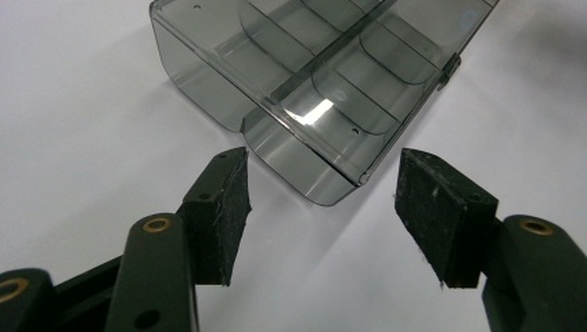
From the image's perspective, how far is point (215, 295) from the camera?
0.137 meters

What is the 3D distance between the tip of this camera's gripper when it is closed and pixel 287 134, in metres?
0.026

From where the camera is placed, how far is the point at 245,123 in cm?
14.7

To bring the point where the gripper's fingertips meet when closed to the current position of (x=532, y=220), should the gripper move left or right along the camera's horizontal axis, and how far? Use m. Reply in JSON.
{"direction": "right", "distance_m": 0.045}

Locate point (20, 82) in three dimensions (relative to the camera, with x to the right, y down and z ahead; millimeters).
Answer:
(-141, -43, 154)

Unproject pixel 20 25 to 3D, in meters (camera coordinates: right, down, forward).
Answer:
(-0.152, -0.078, 0.167)

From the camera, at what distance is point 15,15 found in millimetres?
168

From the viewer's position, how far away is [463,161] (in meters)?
0.204

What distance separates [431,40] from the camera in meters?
0.242

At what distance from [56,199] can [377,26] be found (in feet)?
0.756

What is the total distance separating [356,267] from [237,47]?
0.151m

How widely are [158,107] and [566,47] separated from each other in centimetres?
37.3

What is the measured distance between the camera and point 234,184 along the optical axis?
86 mm

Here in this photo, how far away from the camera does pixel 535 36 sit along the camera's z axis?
11.33 inches

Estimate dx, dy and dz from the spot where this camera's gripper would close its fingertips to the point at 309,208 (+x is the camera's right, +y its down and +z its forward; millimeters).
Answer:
(-1, 21, 52)

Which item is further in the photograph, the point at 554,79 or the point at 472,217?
the point at 554,79

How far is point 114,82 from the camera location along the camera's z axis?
16.6 cm

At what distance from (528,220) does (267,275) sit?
0.109m

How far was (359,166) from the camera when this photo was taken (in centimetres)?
17.7

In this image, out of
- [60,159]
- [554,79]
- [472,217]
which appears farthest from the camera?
[554,79]

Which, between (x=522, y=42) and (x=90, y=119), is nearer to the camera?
(x=90, y=119)

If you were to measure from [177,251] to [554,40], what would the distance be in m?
0.389

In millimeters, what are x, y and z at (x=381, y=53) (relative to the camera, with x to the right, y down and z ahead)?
(65, -84, 222)

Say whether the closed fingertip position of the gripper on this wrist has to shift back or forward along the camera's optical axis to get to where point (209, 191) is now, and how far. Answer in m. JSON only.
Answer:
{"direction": "back", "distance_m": 0.037}

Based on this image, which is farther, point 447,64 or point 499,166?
point 499,166

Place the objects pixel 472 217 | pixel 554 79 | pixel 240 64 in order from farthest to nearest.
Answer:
pixel 554 79 → pixel 240 64 → pixel 472 217

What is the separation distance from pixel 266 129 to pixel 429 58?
0.550ft
